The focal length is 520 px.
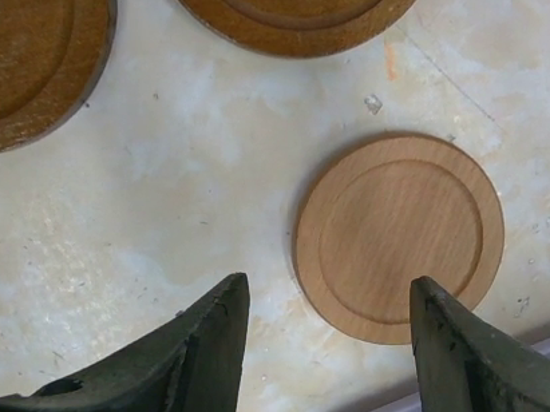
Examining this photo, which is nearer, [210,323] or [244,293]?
[210,323]

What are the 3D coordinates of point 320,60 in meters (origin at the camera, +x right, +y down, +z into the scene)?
(0.018, -0.055, 0.201)

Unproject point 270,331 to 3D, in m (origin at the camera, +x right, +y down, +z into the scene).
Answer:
(-0.001, 0.053, 0.221)

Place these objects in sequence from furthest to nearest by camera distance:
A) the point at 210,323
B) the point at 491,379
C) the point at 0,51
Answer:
1. the point at 0,51
2. the point at 210,323
3. the point at 491,379

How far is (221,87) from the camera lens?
0.201 metres

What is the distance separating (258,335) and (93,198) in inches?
3.38

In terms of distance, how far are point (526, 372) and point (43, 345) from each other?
0.637 feet

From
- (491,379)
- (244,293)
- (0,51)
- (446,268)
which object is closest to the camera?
(491,379)

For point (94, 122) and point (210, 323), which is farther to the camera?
point (94, 122)

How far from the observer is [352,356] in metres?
0.226

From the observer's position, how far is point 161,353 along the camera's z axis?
0.092m

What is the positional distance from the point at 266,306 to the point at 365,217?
0.056 metres

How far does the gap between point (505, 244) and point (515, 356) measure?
14.8 cm

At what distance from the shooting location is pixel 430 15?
200 mm

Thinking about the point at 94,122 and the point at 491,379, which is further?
the point at 94,122

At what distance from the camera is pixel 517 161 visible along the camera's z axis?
21.3cm

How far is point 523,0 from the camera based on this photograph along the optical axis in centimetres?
20.0

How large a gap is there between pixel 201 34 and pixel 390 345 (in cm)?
15.0

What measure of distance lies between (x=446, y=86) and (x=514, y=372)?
0.151 metres

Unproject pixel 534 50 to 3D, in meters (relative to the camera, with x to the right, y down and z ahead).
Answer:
(0.105, -0.064, 0.204)

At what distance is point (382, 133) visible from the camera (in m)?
0.207

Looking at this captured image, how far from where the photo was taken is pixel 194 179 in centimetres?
20.7

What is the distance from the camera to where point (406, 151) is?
202 mm
